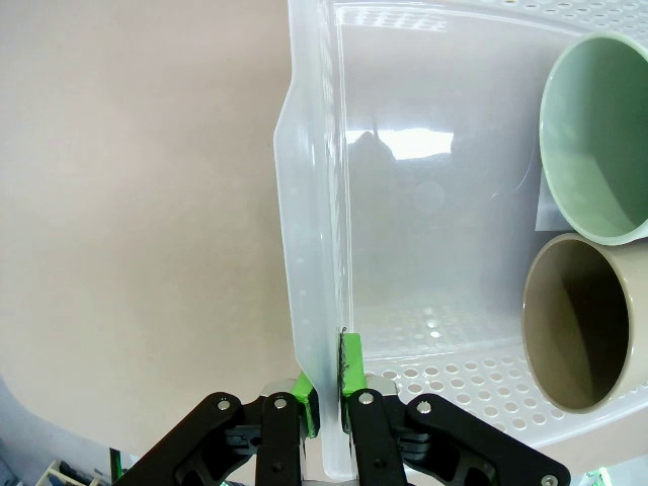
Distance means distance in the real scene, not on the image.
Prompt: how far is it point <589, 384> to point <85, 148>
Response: About 33.8 cm.

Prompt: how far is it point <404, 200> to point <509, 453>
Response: About 15.2 cm.

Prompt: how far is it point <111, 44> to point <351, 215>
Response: About 18.8 cm.

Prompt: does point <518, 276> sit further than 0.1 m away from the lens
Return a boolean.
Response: True

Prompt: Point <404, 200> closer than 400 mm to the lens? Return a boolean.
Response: True

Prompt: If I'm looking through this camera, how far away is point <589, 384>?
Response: About 14.9 cm.

